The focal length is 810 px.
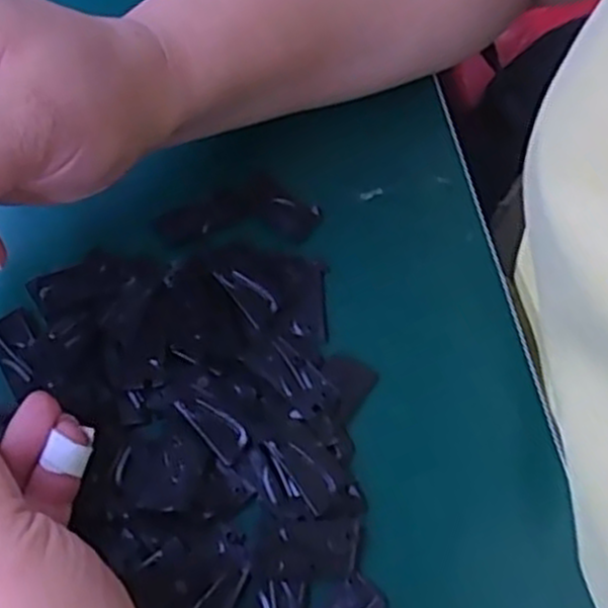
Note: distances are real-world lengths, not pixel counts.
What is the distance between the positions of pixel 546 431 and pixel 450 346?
42mm

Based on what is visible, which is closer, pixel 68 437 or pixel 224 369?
pixel 68 437

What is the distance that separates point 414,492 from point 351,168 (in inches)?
5.05

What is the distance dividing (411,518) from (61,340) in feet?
0.437

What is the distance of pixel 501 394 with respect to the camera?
30.4cm

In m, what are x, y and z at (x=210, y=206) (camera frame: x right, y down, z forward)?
(-0.037, -0.039, 0.320)

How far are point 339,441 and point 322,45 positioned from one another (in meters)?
0.142

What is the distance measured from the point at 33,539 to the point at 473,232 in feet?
0.675

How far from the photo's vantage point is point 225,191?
0.323 meters

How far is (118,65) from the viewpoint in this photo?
234 millimetres

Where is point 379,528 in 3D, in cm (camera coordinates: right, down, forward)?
(2.3, 7.2, 27.8)

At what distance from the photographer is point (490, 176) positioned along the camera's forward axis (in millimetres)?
489

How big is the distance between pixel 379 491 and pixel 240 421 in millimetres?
51

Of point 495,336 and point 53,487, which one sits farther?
point 495,336

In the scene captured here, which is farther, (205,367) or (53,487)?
(205,367)

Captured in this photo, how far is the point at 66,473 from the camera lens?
248mm

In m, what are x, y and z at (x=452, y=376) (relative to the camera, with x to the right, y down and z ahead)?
(0.052, 0.025, 0.303)

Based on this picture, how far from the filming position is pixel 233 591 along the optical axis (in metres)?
0.264

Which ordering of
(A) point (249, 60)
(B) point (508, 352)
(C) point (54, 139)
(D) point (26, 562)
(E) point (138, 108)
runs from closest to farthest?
(D) point (26, 562)
(C) point (54, 139)
(E) point (138, 108)
(A) point (249, 60)
(B) point (508, 352)

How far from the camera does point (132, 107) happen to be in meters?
0.239

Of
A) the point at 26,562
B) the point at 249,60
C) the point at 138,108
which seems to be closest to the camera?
the point at 26,562

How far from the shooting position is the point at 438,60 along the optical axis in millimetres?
339

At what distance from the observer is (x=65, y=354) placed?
28.3 cm
